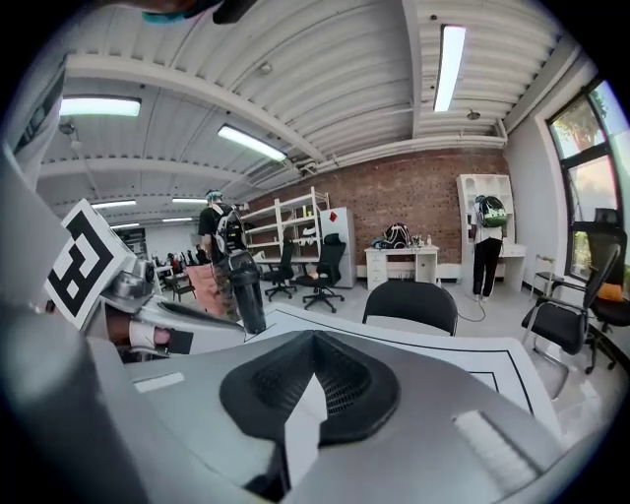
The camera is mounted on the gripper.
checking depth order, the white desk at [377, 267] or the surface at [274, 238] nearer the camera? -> the white desk at [377, 267]
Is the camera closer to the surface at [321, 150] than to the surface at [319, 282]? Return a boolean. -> false
